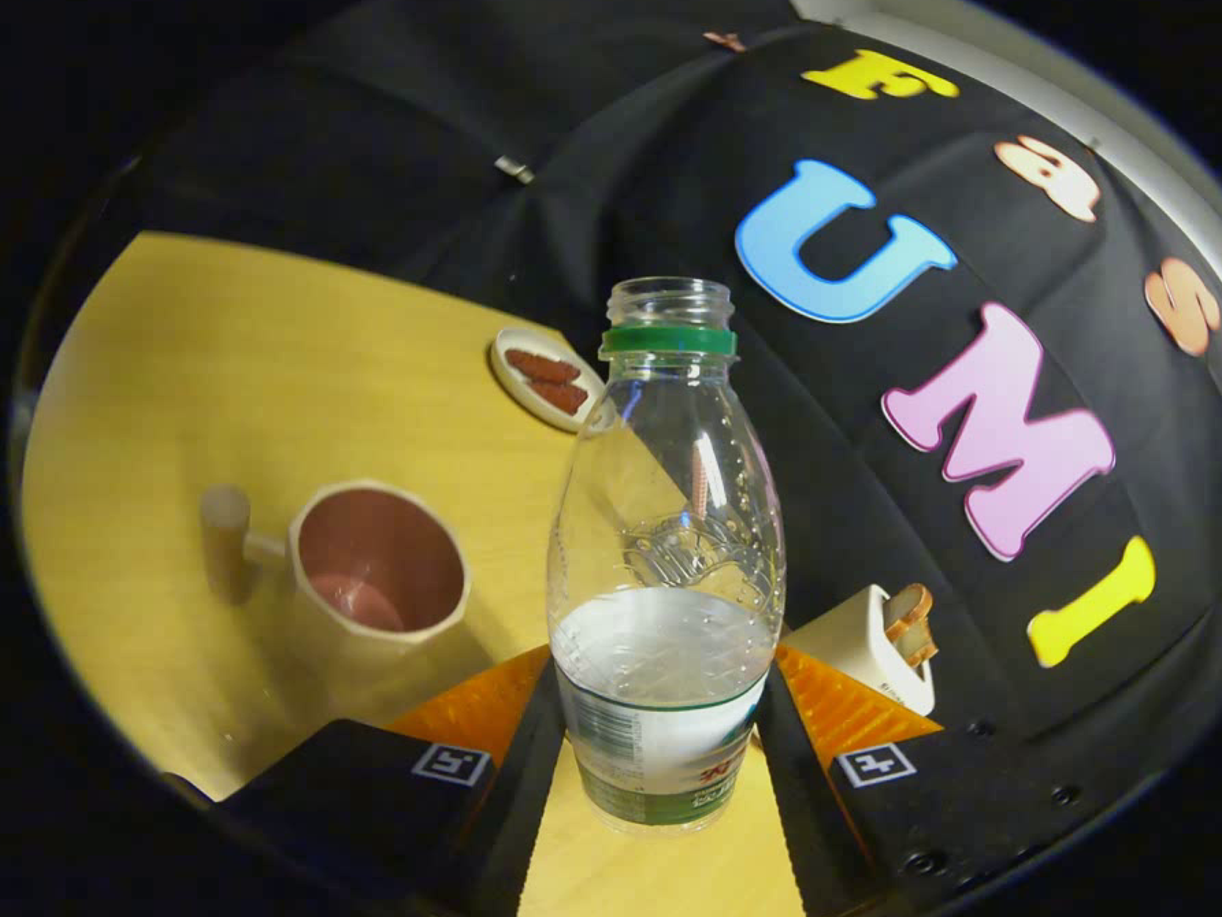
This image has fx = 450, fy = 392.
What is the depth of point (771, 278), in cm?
64.0
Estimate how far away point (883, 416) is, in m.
0.581
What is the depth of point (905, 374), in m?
0.567
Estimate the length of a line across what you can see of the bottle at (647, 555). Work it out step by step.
True size ≈ 5.5 cm
Opposite edges: (549, 555), (783, 555)
Apparent size = 783 − 549 = 234 px
